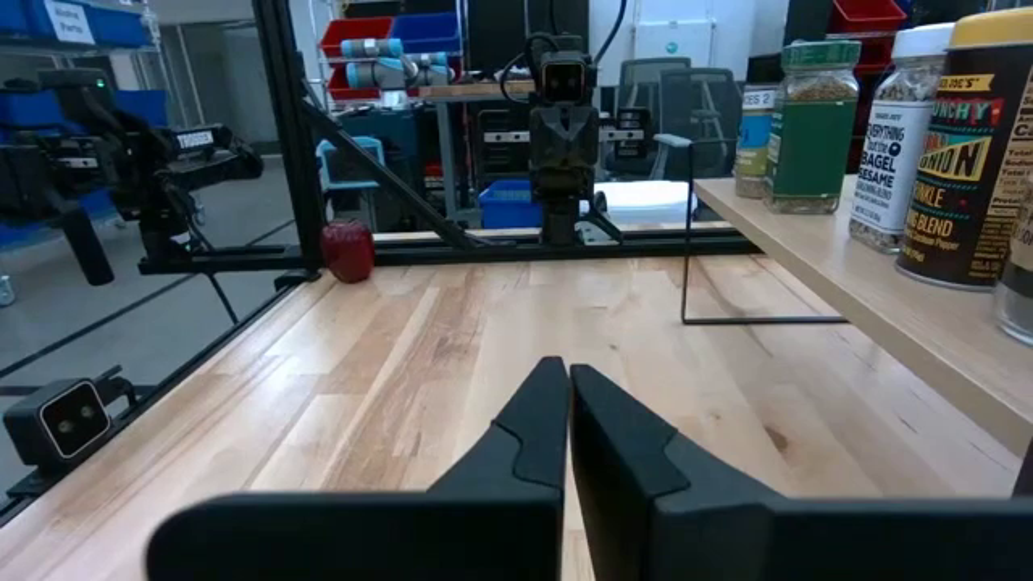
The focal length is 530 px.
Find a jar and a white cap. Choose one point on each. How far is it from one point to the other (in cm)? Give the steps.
Jar: pixel (815, 99), depth ≈ 32.9 cm
White cap: pixel (924, 41), depth ≈ 24.3 cm
Gap in the image plane ≈ 0.5 cm
Depth gap = 32.9 − 24.3 = 8.6 cm
Straight-line distance = √(gap in the image plane² + depth gap²) = √(0.5² + 8.6²) = 8.6 cm
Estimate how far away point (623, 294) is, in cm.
62.5
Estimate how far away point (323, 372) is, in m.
0.49
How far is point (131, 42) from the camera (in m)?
3.83
